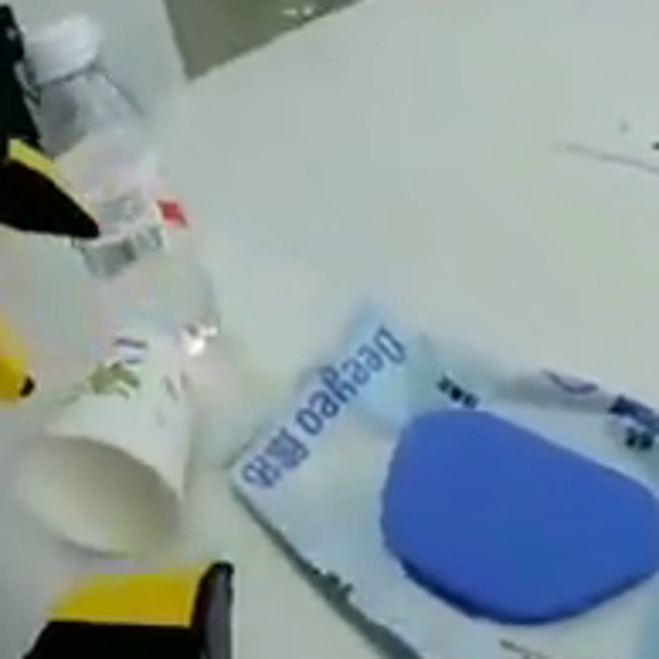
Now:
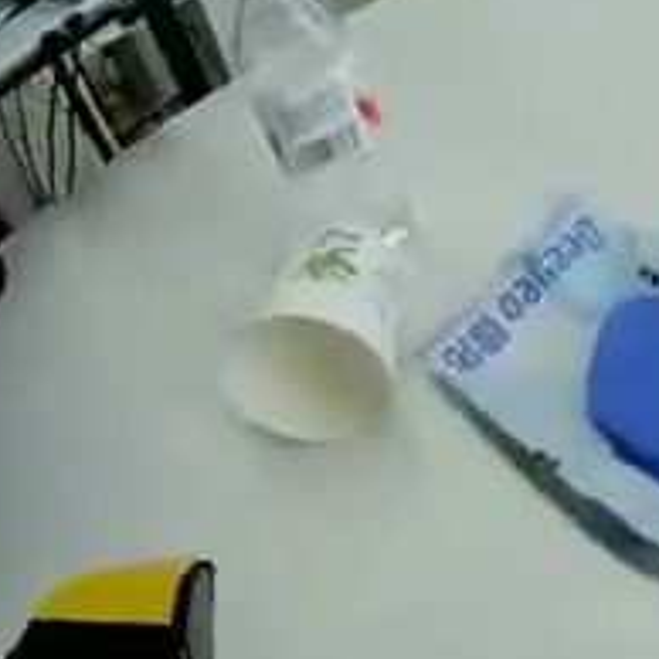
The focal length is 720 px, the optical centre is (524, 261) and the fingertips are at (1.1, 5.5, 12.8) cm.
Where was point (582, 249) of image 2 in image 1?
[382, 361]
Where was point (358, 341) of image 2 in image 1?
[138, 461]
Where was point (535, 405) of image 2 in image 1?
[328, 525]
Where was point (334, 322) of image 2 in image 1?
[111, 442]
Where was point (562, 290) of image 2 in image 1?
[360, 404]
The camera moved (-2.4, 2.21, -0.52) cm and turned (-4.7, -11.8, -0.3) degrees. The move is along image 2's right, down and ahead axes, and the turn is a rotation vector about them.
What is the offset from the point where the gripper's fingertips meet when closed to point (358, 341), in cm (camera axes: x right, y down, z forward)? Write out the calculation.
Same point in image 1: (138, 461)
Lens distortion: too large to triangulate
Estimated depth ≈ 25.7 cm
Right of the camera ≈ -6.1 cm
Down from the camera ≈ 2.9 cm
Offset = (right, down, depth) - fingertips = (-6.1, 2.9, 25.7) - (1.1, 5.5, 12.8) = (-7.2, -2.6, 12.9) cm
Would closing now pinch that exact spot? no
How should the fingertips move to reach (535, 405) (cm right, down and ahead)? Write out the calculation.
Same point in image 1: (328, 525)
Lens distortion: too large to triangulate
Estimated depth ≈ 26.5 cm
Right of the camera = (x - centre x) × depth / focal length = (535 - 524) × 26.5 / 720 = 0.4 cm
Down from the camera = (y - centre y) × depth / focal length = (405 - 261) × 26.5 / 720 = 5.3 cm
Offset = (right, down, depth) - fingertips = (0.4, 5.3, 26.5) - (1.1, 5.5, 12.8) = (-0.7, -0.2, 13.7) cm
Would closing now pinch that exact spot? no
